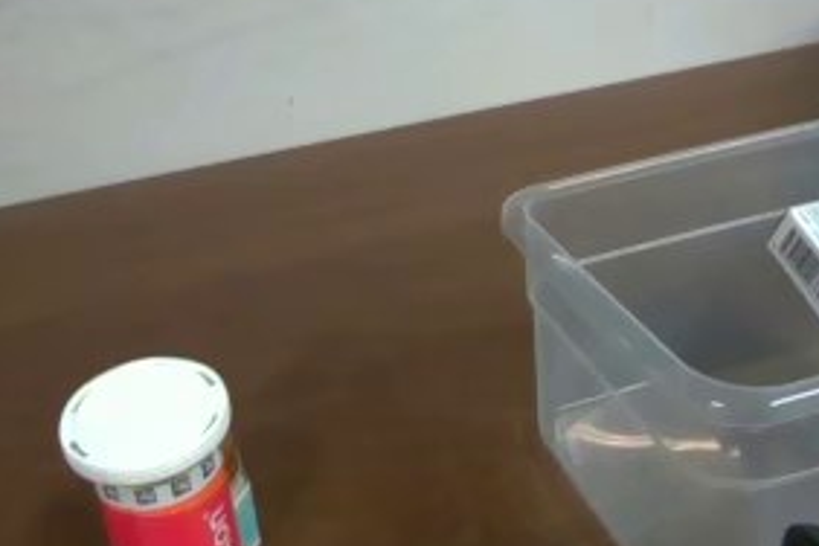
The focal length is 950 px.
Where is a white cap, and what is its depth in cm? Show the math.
Location: (146, 419)
Endpoints: (66, 447), (226, 394)
Apparent size = √((226 - 66)² + (447 - 394)²) = 169 px
Real size ≈ 3.2 cm
Distance from the camera = focal length × real size / apparent size = 950 × 3.2 / 169 = 18.0 cm
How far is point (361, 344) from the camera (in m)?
0.44
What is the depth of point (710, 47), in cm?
69.4
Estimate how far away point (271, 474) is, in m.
0.37
